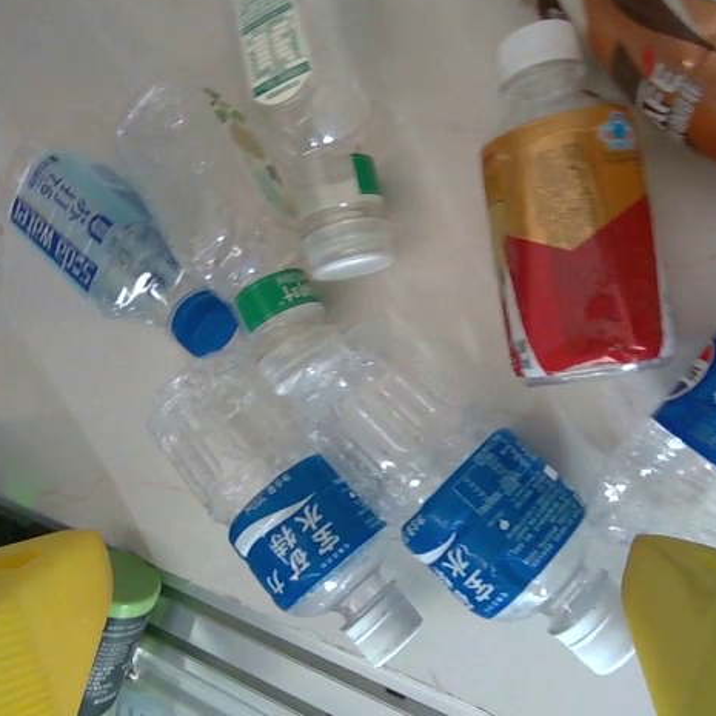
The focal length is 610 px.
### In this image, how far are the gripper's fingertips from the blue-labelled bottle near (291, 539)? Give it in centimetres.
17.3 cm

### If I wanted my jaws lined up with the red-and-orange bottle near (576, 239), how far would I slide sideways? Give it in centimetres.
right by 7.1 cm

### In the hand cam, gripper up or down to aim squarely at the red-and-orange bottle near (576, 239)?
up

### How far must the jaws travel forward to reach the level of the red-and-orange bottle near (576, 239)? Give it in centimetres.
13.0 cm

